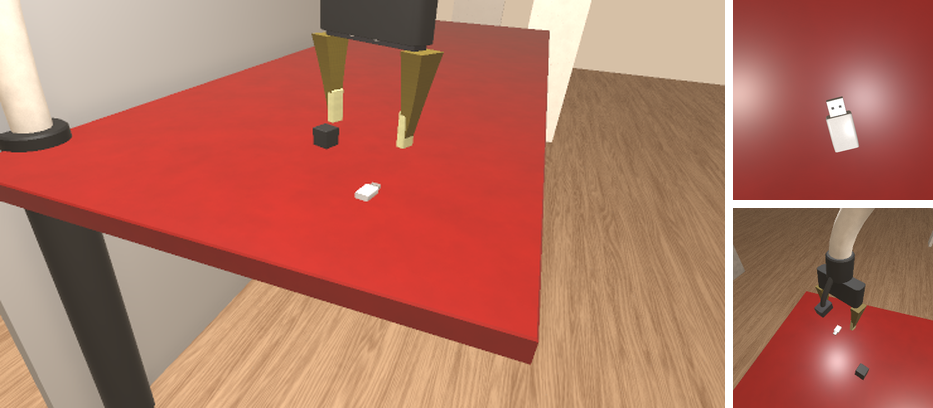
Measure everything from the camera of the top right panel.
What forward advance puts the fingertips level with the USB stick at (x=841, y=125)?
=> Depth-wise, along the approach, the USB stick at (x=841, y=125) lies in front of the fingers by 0.068 m.
